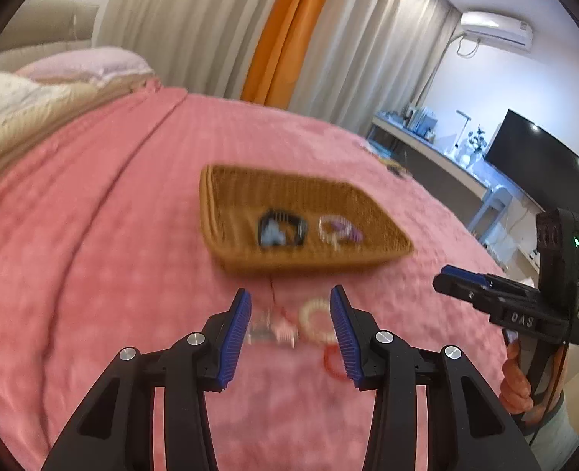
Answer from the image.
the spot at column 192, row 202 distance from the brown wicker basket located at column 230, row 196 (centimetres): 5.9
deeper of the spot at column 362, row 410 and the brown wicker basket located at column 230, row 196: brown wicker basket located at column 230, row 196
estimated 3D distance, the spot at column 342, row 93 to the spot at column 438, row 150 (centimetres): 101.3
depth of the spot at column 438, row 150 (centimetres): 138.5
